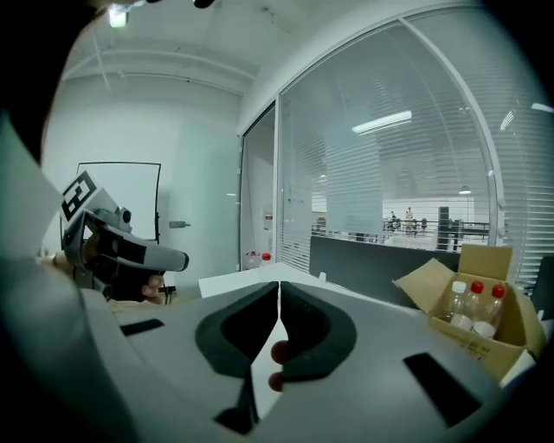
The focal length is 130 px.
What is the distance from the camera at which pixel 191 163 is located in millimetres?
1357

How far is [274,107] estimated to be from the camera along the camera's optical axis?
47.82 inches

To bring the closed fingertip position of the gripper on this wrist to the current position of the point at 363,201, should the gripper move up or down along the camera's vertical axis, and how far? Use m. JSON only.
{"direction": "up", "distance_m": 0.134}

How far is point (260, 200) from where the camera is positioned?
2319 millimetres

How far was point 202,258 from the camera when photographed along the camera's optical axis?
1440 millimetres

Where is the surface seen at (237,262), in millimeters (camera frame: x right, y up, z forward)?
(-584, -654, 1781)

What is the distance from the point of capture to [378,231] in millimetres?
521

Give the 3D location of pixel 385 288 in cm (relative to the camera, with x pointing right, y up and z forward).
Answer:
(45.6, -30.2, 41.9)

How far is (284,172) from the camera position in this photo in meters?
1.03

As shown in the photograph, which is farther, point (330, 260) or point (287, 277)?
point (287, 277)

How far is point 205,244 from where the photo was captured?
1.48 metres

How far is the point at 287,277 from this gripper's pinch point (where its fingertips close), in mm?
704

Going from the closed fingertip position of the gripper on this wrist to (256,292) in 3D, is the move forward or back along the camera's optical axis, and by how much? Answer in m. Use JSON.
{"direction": "back", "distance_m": 0.019}

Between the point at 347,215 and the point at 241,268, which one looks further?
the point at 241,268

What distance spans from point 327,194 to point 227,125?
6.205ft

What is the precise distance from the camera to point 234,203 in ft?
5.81

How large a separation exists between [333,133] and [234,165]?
148.3 centimetres

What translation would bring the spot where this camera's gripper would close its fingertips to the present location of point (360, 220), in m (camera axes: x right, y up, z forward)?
(0.423, 0.039, 0.487)

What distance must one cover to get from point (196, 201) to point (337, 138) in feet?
5.07

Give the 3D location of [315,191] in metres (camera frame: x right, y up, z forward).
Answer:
(0.239, 0.165, 0.807)

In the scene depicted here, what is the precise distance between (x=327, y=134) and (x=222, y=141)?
5.074 ft

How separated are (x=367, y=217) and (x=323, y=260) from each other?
32.4cm

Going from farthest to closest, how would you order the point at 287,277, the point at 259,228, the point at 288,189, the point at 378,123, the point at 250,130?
the point at 259,228
the point at 250,130
the point at 288,189
the point at 287,277
the point at 378,123

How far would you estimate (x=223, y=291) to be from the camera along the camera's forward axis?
557mm

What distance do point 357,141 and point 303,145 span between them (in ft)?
1.30

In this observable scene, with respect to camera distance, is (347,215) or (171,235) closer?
(347,215)

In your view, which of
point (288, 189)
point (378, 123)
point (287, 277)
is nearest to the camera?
point (378, 123)
